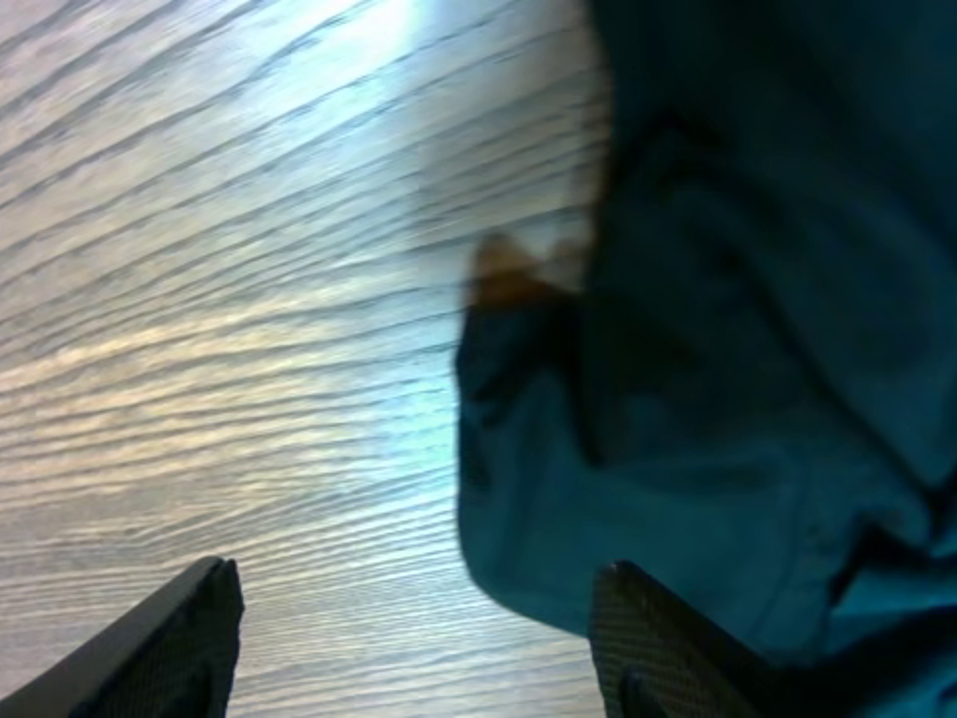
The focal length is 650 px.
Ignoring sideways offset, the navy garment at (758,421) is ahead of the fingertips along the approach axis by 2.2 inches.
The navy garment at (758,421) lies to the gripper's right.
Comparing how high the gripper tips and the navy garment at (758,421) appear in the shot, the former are lower.
